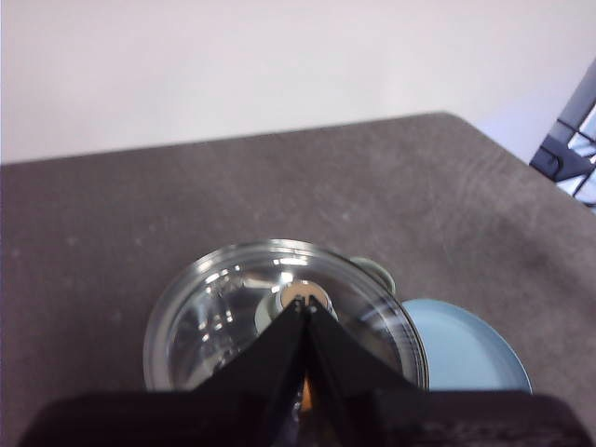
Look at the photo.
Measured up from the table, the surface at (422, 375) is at 13 cm.
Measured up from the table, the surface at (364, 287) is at 13 cm.
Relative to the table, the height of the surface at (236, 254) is 14 cm.
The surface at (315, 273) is 12 cm above the table.
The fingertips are 35 cm off the table.
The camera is 45 cm above the table.
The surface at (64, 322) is 0 cm above the table.
